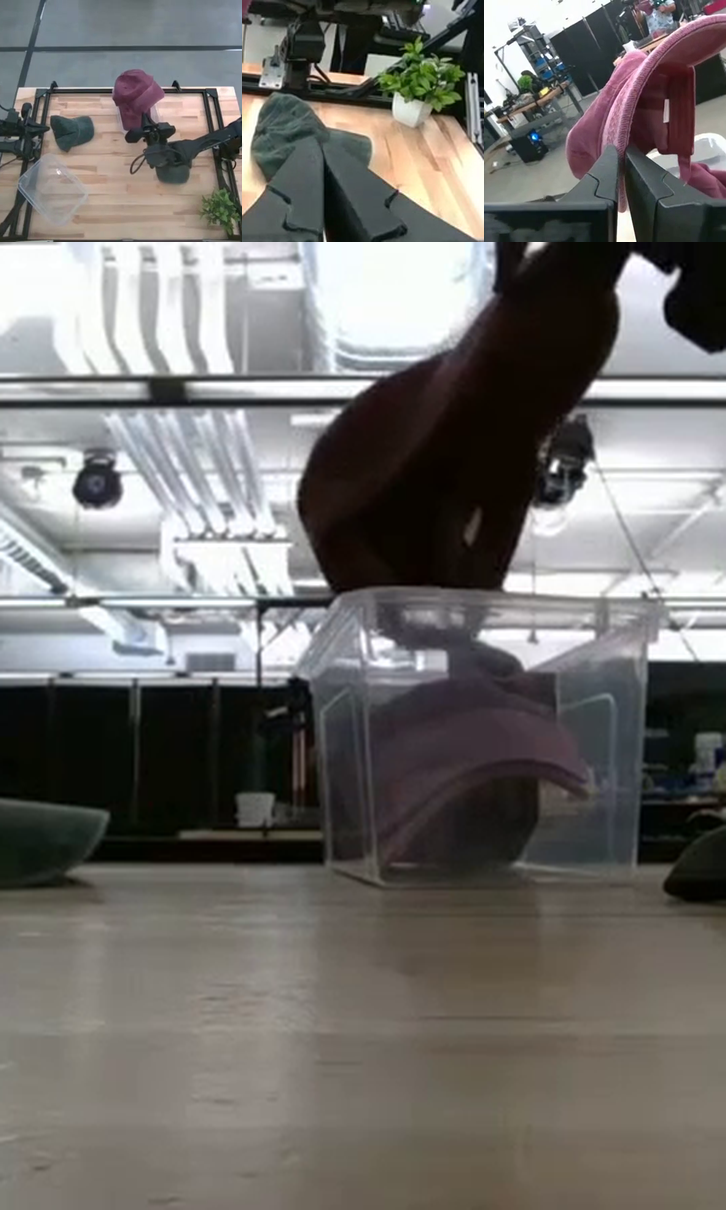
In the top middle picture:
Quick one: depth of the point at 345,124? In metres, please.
0.798 m.
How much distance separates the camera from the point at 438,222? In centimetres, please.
6.9 cm.
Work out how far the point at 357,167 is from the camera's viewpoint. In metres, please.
0.089 m.
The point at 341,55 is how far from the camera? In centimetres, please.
116.1 cm.
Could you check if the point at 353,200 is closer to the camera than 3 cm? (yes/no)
No.
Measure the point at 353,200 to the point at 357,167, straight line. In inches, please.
0.6 in.
